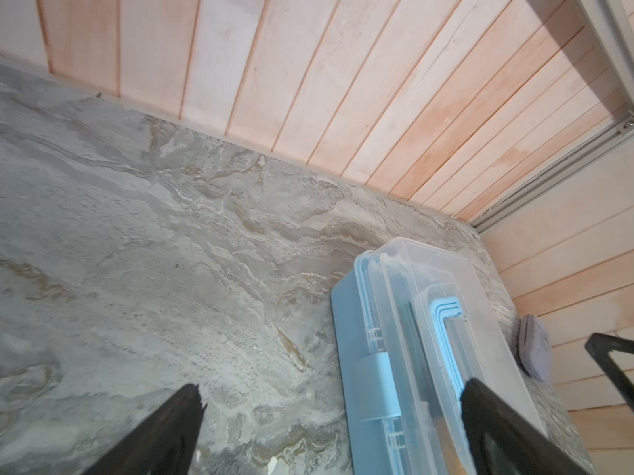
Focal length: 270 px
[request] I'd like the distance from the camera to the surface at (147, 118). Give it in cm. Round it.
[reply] around 36 cm
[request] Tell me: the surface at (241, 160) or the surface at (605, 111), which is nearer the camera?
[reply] the surface at (241, 160)
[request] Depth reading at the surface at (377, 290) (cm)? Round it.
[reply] around 28 cm
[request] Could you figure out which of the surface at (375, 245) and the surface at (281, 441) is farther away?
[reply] the surface at (375, 245)
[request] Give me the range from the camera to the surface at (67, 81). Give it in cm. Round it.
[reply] around 34 cm
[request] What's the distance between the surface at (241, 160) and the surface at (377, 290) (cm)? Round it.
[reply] around 26 cm
